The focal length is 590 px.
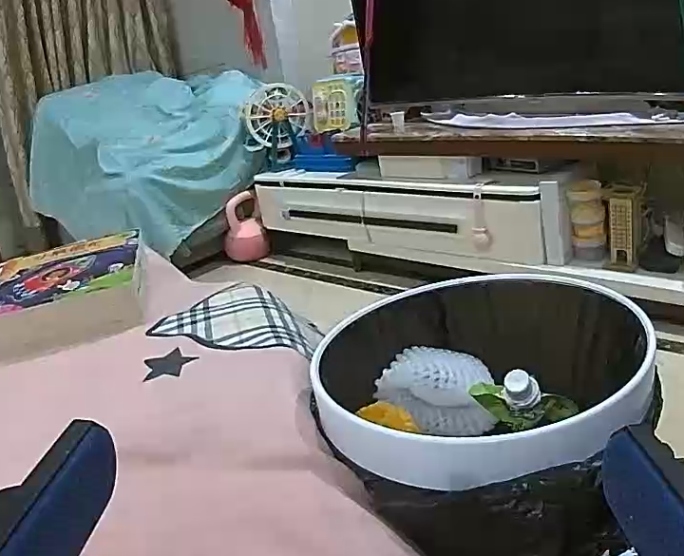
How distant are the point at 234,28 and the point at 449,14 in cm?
129.0

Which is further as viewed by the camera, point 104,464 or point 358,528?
point 358,528

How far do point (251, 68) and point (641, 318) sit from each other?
7.767 ft

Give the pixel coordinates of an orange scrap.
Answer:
[387, 414]

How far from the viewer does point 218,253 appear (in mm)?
2236

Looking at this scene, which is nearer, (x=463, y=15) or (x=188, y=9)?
(x=463, y=15)

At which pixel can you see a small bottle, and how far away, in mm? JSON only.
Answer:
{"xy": [520, 389], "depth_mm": 295}

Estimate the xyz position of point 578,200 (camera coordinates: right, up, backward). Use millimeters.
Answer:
(566, 184, -1313)

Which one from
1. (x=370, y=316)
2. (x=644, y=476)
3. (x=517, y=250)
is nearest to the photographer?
(x=644, y=476)

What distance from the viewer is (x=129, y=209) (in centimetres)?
193.7

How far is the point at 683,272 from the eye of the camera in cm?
118.3

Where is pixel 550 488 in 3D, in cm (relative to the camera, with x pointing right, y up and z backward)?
(9.0, -9.2, -23.1)

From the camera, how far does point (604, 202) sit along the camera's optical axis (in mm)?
1289

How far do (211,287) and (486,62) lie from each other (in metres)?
1.196

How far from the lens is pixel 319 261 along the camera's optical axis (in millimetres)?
2035

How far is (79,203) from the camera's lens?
2.155 metres

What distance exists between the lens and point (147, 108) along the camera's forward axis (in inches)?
87.51

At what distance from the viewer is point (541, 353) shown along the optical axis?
1.322ft

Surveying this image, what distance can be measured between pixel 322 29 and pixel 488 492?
2.136 metres
